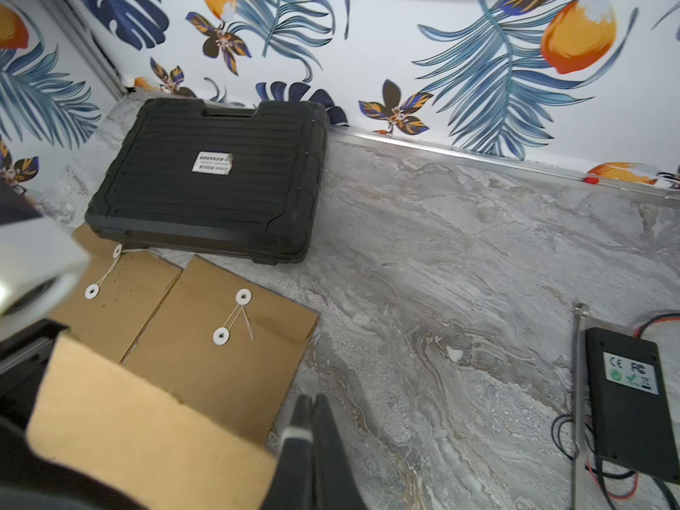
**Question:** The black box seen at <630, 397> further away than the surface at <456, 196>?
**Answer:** No

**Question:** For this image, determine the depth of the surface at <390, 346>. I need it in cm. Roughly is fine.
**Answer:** 41

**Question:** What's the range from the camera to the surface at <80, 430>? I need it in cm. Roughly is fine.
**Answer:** 9

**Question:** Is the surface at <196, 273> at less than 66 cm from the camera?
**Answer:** Yes

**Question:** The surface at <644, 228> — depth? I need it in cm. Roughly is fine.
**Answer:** 49

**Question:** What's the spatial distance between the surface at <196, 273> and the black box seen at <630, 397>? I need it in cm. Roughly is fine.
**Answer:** 60

